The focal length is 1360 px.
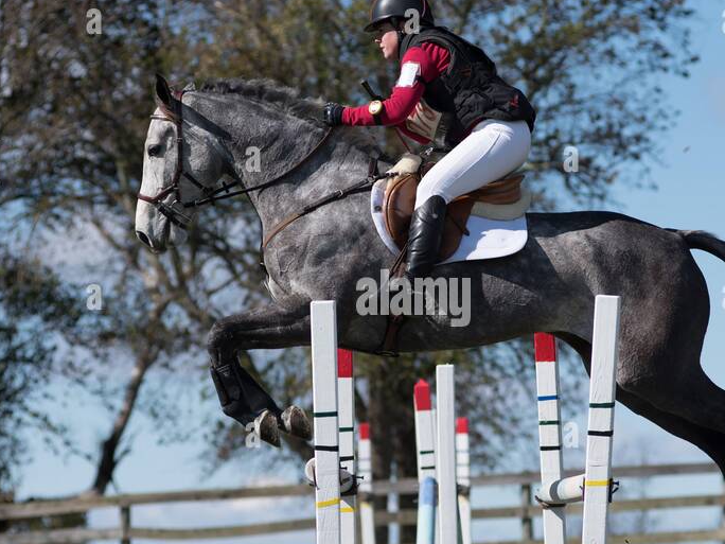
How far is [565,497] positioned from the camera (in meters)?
6.23

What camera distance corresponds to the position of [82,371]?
2282cm

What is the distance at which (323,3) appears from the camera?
61.7 feet

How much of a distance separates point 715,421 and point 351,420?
8.43 feet

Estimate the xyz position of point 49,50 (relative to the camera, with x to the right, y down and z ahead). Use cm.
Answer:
(-485, -342, 2144)

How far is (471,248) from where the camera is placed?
651cm

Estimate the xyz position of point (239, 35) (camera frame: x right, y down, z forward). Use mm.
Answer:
(-1719, -3294, 19244)

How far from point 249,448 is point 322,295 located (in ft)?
50.3

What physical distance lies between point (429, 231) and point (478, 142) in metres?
0.53

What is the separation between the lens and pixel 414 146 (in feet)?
23.3

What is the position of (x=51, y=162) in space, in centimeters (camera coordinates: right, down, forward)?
(-490, -171, 2173)

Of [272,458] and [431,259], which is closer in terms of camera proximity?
[431,259]

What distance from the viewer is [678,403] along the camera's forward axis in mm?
6647

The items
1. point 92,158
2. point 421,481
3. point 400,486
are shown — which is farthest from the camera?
point 92,158

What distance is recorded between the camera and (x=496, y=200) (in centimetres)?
666

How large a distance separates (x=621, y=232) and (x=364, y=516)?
8.11m

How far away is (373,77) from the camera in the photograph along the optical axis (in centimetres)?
1908

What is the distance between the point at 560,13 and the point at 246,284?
605 centimetres

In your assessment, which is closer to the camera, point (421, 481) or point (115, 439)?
point (421, 481)

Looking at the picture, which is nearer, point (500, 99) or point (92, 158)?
point (500, 99)

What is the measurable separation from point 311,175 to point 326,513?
1970 millimetres

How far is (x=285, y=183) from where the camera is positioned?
274 inches

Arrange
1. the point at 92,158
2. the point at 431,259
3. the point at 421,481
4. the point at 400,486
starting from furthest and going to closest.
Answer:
1. the point at 92,158
2. the point at 400,486
3. the point at 421,481
4. the point at 431,259
